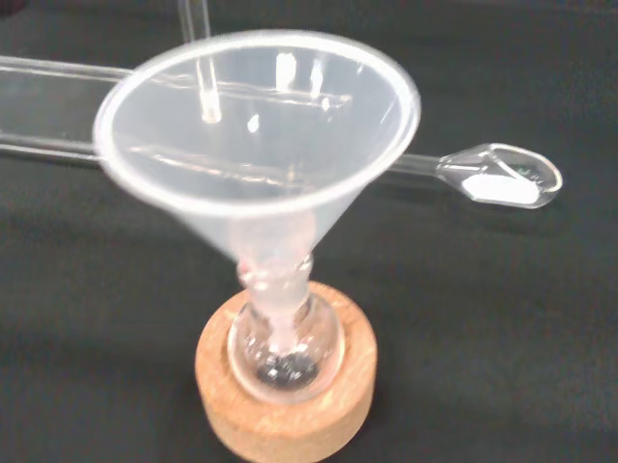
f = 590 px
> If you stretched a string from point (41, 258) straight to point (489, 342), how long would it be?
24.6 centimetres
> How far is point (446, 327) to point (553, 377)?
5.4 centimetres
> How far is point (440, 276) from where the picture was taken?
32.3 centimetres
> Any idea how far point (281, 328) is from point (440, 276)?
12.5 centimetres
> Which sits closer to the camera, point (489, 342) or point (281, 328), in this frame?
point (281, 328)
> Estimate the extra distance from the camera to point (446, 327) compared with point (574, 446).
4.2 centimetres
